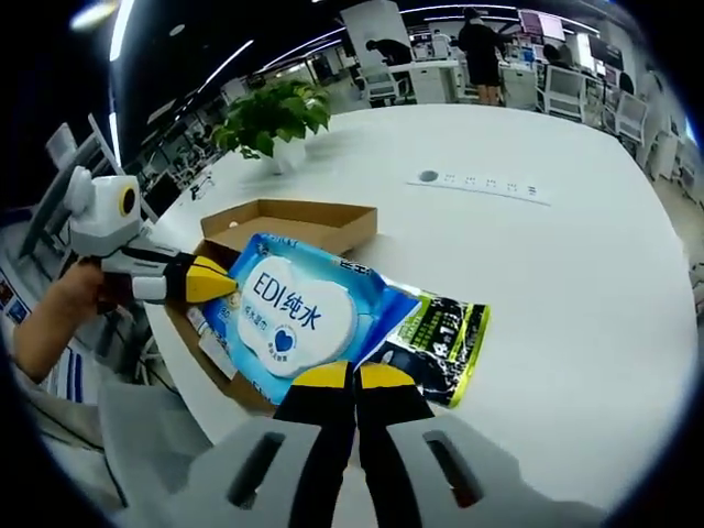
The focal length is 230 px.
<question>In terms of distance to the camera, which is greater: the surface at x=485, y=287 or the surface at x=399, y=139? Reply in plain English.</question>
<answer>The surface at x=399, y=139 is the farther one.</answer>
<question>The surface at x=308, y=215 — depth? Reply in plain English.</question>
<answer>Around 0.414 metres.</answer>
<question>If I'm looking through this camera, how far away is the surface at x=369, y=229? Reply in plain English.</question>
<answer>The depth is 0.325 metres.</answer>
